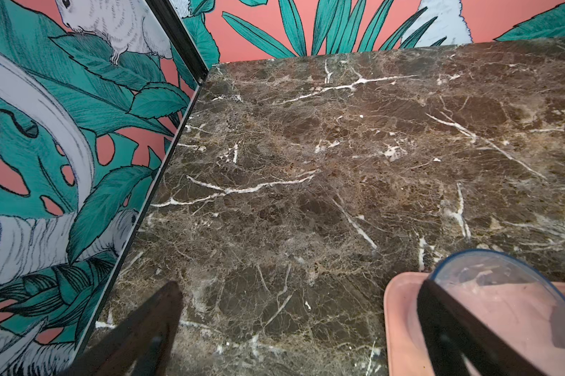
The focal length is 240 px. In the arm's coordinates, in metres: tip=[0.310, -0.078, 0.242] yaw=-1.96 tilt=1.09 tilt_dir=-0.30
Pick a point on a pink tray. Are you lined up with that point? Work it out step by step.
Pink tray: at (407, 352)
Spot straight below the gripper: (325, 325)
Gap right in the picture ≈ 0.084 m
Gap up in the picture ≈ -0.024 m
Picture right, in the arm's axes = (cos(yaw), sin(yaw)) = (cos(-1.96), sin(-1.96)) = (-0.379, -0.925)
Picture up, in the arm's axes = (-sin(yaw), cos(yaw)) = (0.925, -0.379)
Move = gap right × picture right + gap up × picture up = 0.084 × (-0.379, -0.925) + (-0.024) × (0.925, -0.379) = (-0.054, -0.069) m
New position = tip + move = (0.310, -0.078) + (-0.054, -0.069) = (0.256, -0.147) m
Length of the move = √((-0.054)² + (-0.069)²) = 0.088 m
Lined up (within 0.02 m)? 0.088 ≥ 0.02, so no
